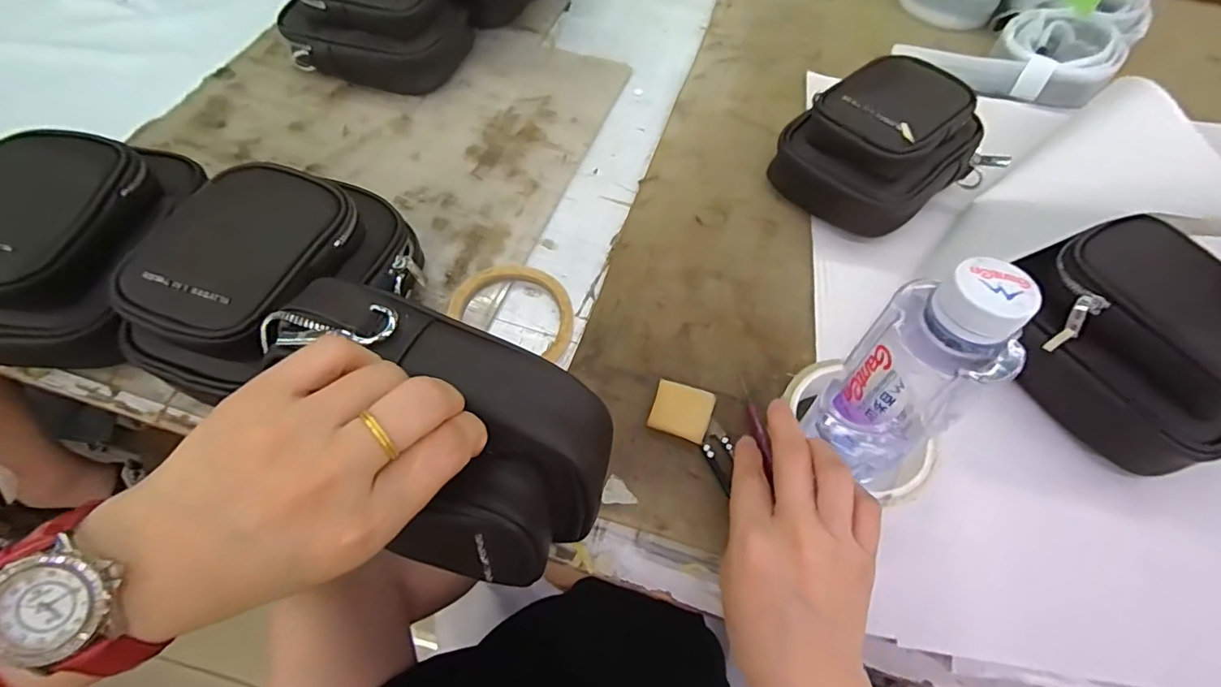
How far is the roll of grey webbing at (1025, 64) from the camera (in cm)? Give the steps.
Endpoints: (893, 46), (1109, 82)
Actual size ≈ 24.4 cm
Apparent size = √((1109 − 893)² + (82 − 46)²) = 219 px
Focal length ≈ 520 px
Depth = focal length × actual size / apparent size = 520 × 24.4 / 219 = 57.9 cm
